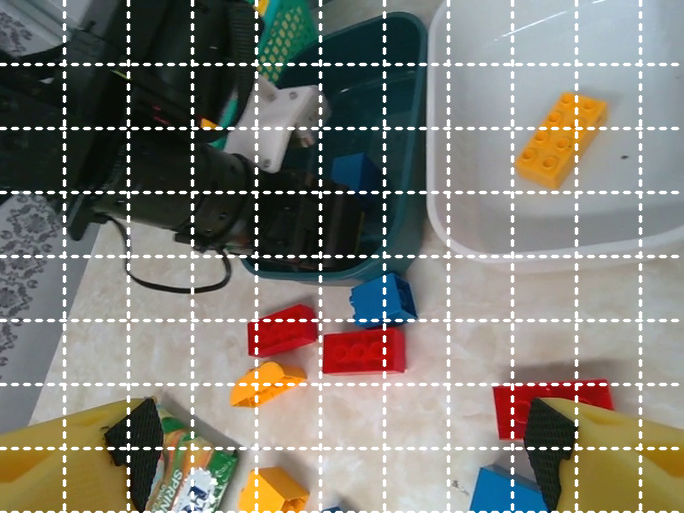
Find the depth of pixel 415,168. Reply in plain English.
Depth: 308 mm.

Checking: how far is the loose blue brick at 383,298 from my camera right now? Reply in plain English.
I'd estimate 317 mm.

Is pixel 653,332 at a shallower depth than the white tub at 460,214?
Yep.

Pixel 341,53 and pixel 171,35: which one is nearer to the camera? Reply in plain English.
Pretty sure it's pixel 171,35.

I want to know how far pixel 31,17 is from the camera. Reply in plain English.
Looks like 631 mm.

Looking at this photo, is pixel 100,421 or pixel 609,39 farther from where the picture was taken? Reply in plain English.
It's pixel 609,39.

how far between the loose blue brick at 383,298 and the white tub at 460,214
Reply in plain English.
Estimated: 86 mm.

